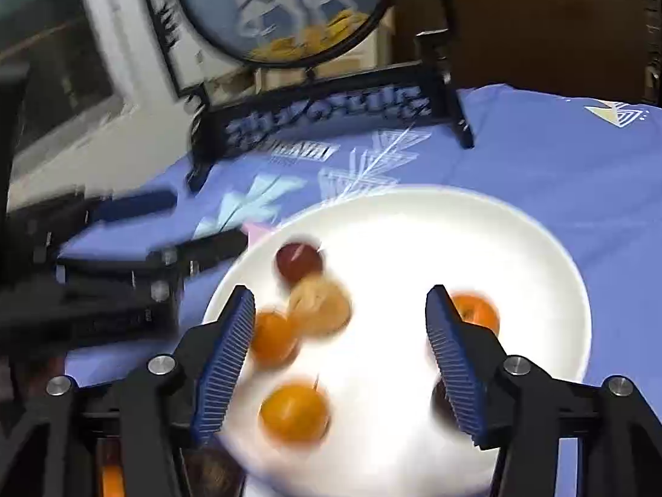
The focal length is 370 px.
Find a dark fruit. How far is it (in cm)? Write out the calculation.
Position in the image: (297, 260)
Edge pixels: (277, 270), (318, 251)
Size in the image = √((318 - 277)² + (270 - 251)²) = 45 px
Actual size ≈ 3.3 cm
Depth = focal length · actual size / size in the image = 370 · 3.3 / 45 = 27.1 cm
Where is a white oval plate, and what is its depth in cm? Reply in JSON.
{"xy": [387, 457], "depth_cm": 16.5}
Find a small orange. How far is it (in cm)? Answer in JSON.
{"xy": [273, 339], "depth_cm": 21.3}
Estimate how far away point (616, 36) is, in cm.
75.0
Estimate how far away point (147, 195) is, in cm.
21.7
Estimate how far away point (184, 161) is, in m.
0.59
